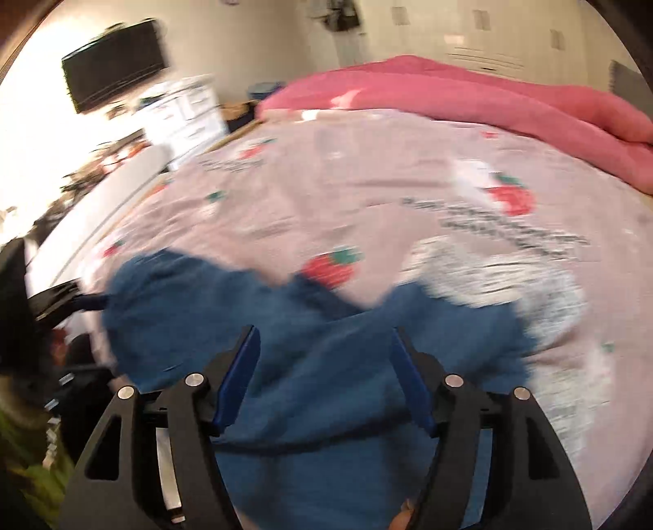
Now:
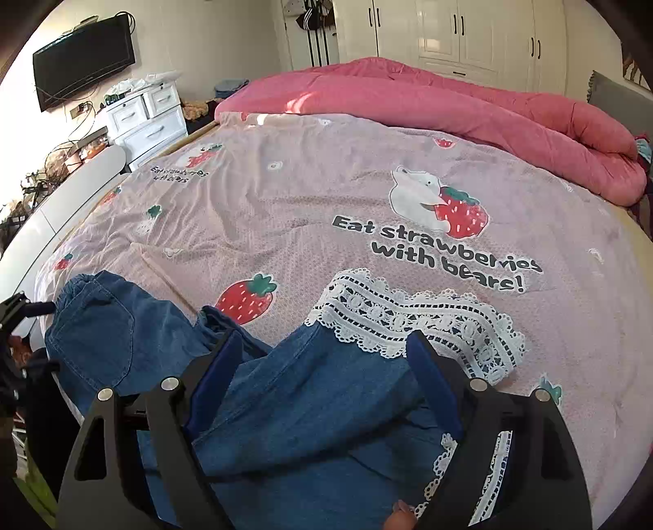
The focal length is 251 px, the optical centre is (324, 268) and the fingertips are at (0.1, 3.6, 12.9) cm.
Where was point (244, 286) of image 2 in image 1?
[329, 257]
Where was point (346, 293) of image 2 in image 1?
[433, 255]
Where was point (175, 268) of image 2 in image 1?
[249, 244]
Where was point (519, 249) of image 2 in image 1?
[566, 226]
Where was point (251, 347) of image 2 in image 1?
[343, 307]
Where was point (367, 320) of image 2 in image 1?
[453, 278]
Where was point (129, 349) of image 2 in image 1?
[206, 318]
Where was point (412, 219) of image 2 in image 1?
[470, 199]
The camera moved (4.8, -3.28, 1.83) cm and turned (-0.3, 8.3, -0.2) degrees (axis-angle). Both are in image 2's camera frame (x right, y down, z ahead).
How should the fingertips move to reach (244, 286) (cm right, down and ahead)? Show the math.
Same point in image 1: (329, 257)
Lens distortion: small
With the camera's turn undone = (329, 257) rotated by (0.3, -8.3, 0.2) degrees = (293, 256)
Parallax in x = 293 - 244 = 49 px
Pixels from centre = 293 - 324 = -31 px
Depth = (focal length * move right - pixels from centre * move ahead) / parallax = (251 * 4.8 - (-31) * 1.83) / 49 = (1204.8 - (-56.73)) / 49 = 1261.53 / 49 = 25.7 cm
Right of the camera ≈ -8.5 cm
Down from the camera ≈ 2.0 cm
From the fingertips = (right, down, depth) - fingertips = (-8.5, 2.0, 25.7) - (0.1, 3.6, 12.9) = (-8.6, -1.6, 12.8) cm
Is that point where the fingertips would close? no
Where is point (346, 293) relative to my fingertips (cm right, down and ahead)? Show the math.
Same point in image 1: (433, 255)
Lens distortion: too large to triangulate
Depth ≈ 20.2 cm
Right of the camera = (x - centre x) * depth / focal length = (346 - 324) * 20.2 / 251 = 1.8 cm
Down from the camera = (y - centre y) * depth / focal length = (293 - 268) * 20.2 / 251 = 2.0 cm
From the fingertips = (right, down, depth) - fingertips = (1.8, 2.0, 20.2) - (0.1, 3.6, 12.9) = (1.7, -1.6, 7.3) cm
Is that point where the fingertips would close? no
